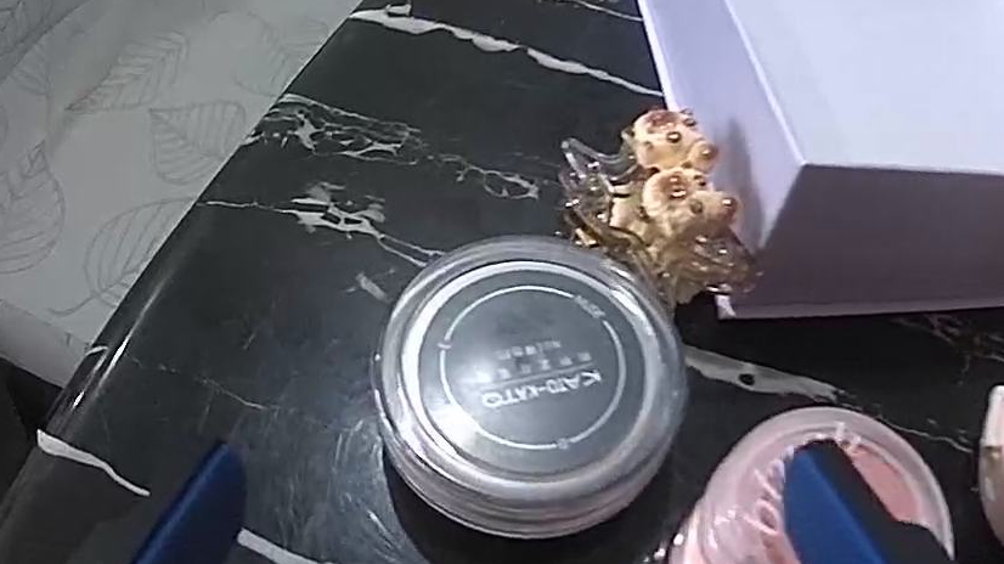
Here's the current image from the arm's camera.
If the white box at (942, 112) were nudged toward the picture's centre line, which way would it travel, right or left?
left

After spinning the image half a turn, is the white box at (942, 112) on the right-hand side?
no

